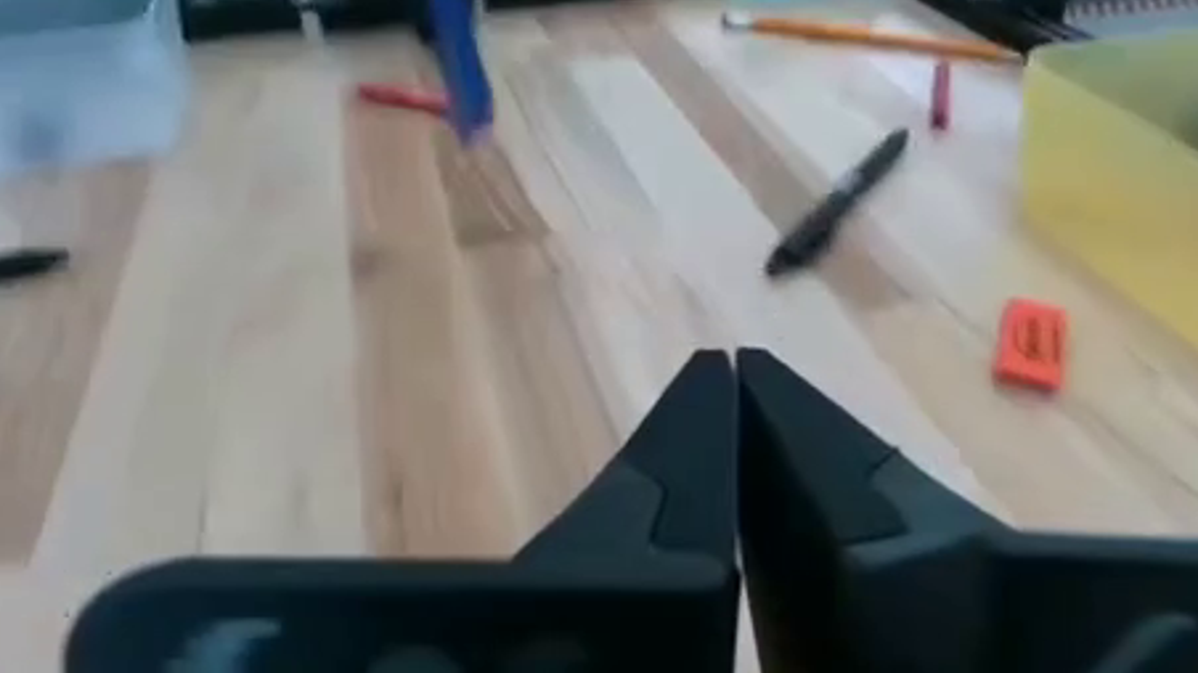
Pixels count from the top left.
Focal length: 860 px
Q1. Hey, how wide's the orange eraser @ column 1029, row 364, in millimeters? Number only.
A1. 23

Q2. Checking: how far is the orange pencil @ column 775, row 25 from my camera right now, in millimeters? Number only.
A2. 564

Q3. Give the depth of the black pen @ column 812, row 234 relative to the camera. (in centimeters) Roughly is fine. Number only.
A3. 36

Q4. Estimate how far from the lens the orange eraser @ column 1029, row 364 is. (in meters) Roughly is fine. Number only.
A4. 0.29

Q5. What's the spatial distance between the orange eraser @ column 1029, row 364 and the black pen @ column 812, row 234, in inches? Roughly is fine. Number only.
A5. 4

